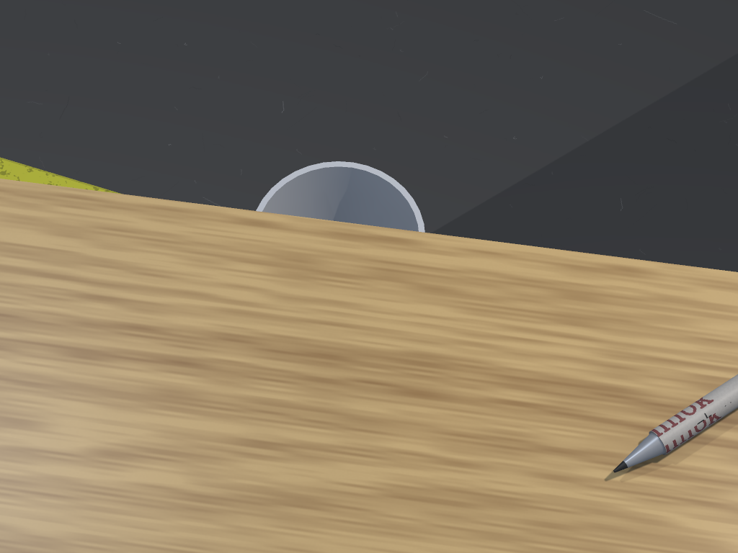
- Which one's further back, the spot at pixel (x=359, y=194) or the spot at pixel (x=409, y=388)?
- the spot at pixel (x=359, y=194)
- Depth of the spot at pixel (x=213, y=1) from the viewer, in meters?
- about 1.844m
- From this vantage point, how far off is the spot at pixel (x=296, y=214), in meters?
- about 0.928m
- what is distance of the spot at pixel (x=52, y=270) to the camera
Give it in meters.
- about 0.708m
